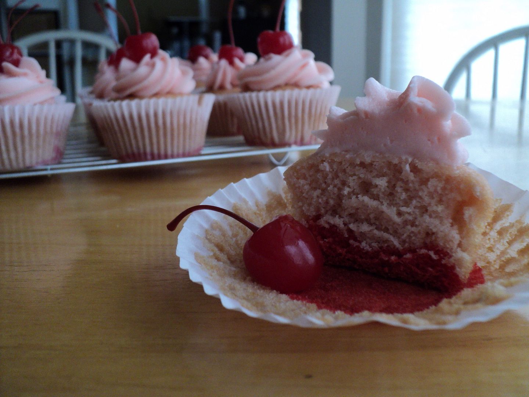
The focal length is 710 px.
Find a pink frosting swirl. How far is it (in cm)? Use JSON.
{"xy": [399, 124], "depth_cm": 19.1}
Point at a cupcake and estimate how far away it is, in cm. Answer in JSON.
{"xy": [395, 189], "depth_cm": 19.6}
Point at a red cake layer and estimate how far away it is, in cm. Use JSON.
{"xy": [374, 293], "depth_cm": 18.7}
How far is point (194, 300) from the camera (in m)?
0.19
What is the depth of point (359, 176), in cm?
20.0
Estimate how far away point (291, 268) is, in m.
0.18
